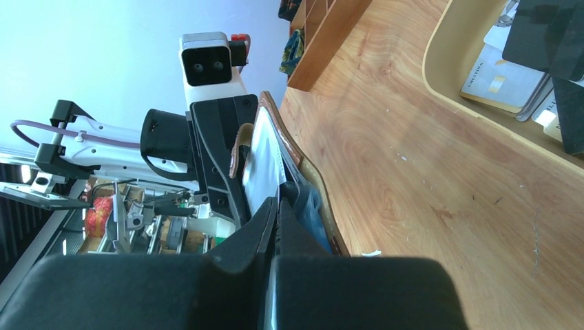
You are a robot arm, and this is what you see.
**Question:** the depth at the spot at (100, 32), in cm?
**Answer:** 68.6

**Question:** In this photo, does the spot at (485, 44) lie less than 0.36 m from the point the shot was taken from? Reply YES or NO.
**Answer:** YES

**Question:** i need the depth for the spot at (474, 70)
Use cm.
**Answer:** 22.0

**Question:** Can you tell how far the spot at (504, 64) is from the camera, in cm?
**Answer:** 19.7

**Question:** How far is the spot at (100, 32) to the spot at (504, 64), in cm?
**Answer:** 80.0

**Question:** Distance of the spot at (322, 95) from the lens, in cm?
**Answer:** 53.2

